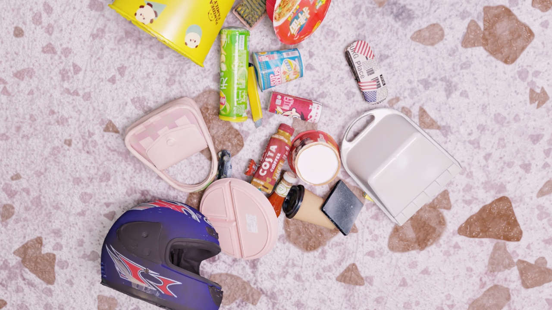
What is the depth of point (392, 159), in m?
0.93
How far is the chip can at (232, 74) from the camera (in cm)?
95.2
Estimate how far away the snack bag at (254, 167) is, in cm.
102.9
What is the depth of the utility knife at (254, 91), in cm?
99.6
